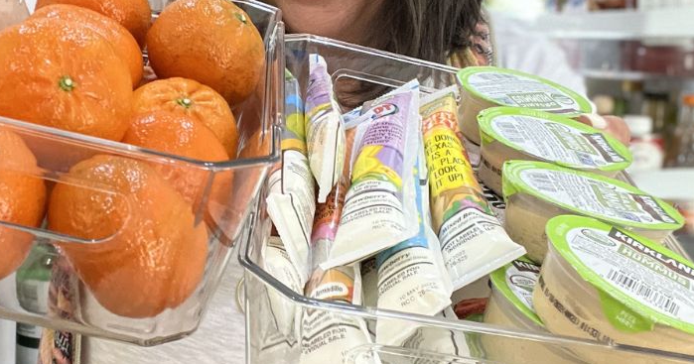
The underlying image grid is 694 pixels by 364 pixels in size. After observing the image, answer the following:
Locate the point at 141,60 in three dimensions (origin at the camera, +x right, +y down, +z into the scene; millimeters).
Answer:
(-123, -72, 531)

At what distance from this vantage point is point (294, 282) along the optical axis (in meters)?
0.44

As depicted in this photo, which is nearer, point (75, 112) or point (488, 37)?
point (75, 112)

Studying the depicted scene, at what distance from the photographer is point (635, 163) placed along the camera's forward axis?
172 cm

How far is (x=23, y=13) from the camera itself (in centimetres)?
64

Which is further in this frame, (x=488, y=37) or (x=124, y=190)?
(x=488, y=37)

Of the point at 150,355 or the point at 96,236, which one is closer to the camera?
the point at 96,236

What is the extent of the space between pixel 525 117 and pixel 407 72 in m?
0.15

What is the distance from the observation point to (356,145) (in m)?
0.54

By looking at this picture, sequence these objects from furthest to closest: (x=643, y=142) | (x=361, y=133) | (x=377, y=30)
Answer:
(x=643, y=142) > (x=377, y=30) > (x=361, y=133)

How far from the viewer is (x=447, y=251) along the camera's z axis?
1.56 feet

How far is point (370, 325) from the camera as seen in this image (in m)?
0.42

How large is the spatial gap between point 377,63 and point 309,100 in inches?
5.2

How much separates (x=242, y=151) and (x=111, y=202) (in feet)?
0.42

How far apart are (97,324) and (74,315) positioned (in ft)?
0.04

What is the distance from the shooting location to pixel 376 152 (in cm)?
51

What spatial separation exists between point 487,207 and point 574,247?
3.2 inches

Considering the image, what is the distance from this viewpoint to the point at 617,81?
2030 millimetres

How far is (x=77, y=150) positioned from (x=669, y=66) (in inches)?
62.1

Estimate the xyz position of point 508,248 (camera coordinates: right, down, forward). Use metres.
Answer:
(0.08, 0.03, 0.46)

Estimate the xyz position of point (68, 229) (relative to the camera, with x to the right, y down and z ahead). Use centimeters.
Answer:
(-12, 2, 40)

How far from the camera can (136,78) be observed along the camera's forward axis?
520 millimetres

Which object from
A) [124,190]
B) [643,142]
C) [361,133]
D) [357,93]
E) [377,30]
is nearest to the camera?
[124,190]
